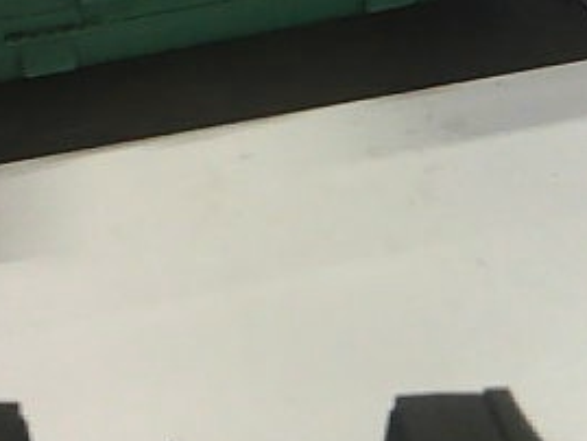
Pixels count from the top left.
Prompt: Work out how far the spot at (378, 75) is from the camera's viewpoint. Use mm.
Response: 769 millimeters

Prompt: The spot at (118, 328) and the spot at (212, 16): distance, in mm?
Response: 242 millimeters

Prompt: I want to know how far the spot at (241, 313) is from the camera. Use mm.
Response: 613 millimeters

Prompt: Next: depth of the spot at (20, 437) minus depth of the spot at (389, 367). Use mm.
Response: -474 millimeters

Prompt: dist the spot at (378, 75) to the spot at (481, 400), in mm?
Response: 668 millimeters

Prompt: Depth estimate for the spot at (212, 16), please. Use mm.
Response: 731 millimeters

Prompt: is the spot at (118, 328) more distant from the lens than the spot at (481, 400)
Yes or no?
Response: yes

